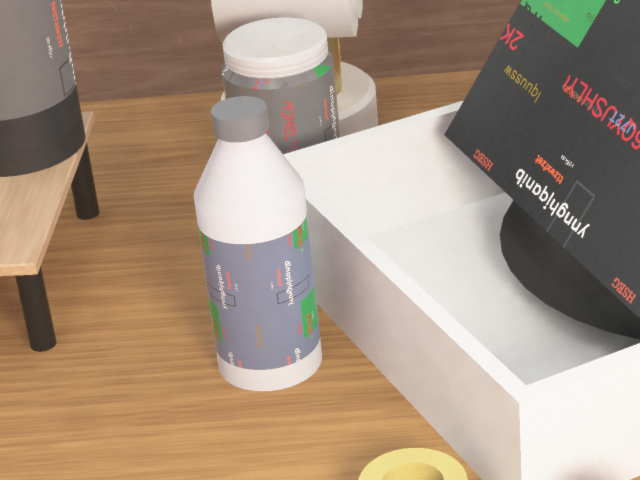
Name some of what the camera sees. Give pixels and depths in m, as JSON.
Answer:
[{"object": "bottle", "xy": [256, 254], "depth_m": 0.882}]

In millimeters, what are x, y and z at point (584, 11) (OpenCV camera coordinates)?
(155, -134, 946)

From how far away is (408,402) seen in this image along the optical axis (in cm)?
90.7

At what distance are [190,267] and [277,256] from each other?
0.179 m

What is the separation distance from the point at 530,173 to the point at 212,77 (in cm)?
64.2

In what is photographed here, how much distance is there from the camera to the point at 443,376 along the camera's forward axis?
851mm

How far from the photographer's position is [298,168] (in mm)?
1013

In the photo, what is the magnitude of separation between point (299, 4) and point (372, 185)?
150 mm

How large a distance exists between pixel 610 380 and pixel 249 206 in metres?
0.214

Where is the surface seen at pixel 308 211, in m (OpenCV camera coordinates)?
(-0.007, -0.017, 0.967)

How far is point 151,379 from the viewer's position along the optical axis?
37.34 inches

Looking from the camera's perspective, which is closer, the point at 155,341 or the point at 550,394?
the point at 550,394

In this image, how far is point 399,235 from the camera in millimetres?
1059

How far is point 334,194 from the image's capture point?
3.393ft

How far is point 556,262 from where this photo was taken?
3.262ft

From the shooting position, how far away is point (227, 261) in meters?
0.888

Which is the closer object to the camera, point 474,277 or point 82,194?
point 474,277

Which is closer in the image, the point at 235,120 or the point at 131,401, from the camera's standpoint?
the point at 235,120
